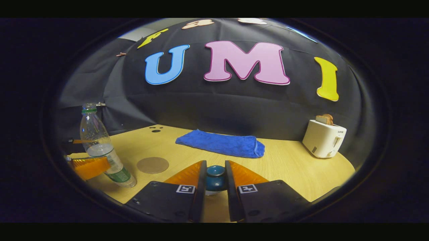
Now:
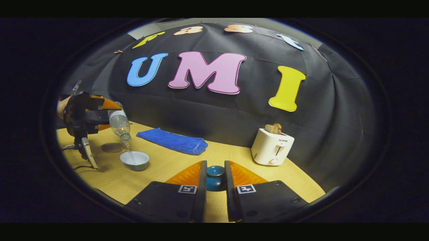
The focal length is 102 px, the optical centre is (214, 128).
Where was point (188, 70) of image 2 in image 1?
[225, 60]
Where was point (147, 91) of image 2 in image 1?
[176, 88]
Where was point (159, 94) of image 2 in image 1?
[194, 90]
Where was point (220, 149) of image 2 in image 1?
[275, 146]
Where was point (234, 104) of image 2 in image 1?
[285, 96]
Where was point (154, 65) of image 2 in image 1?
[176, 58]
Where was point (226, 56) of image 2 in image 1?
[262, 45]
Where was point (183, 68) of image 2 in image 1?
[217, 58]
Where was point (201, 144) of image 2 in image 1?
[258, 144]
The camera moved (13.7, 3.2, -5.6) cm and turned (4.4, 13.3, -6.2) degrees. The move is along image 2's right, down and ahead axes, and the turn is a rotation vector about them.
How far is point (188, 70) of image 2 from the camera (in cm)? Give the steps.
Same point in image 1: (225, 60)
Lens distortion: too large to triangulate
Depth: about 42.6 cm
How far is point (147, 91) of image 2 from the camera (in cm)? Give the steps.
Same point in image 1: (176, 88)
Lens distortion: too large to triangulate
Depth: about 48.2 cm
